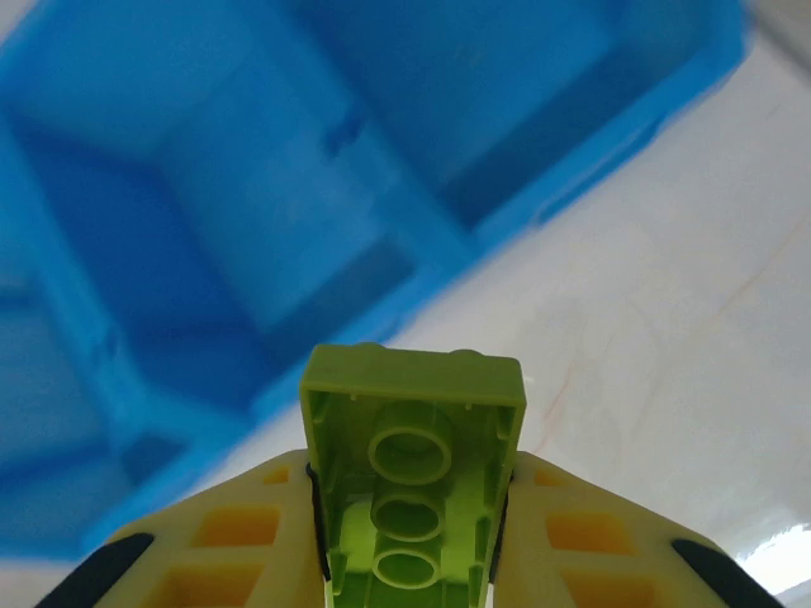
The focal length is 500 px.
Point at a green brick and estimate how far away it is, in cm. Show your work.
Pixel: (412, 431)
Edges: (318, 476), (510, 476)
Size in pixels = 510 - 318 = 192 px
Real size ≈ 3.0 cm
Depth = focal length * real size / size in pixels = 500 * 3.0 / 192 = 7.8 cm
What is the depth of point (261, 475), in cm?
8.1
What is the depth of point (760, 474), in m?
0.249
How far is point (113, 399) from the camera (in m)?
0.231
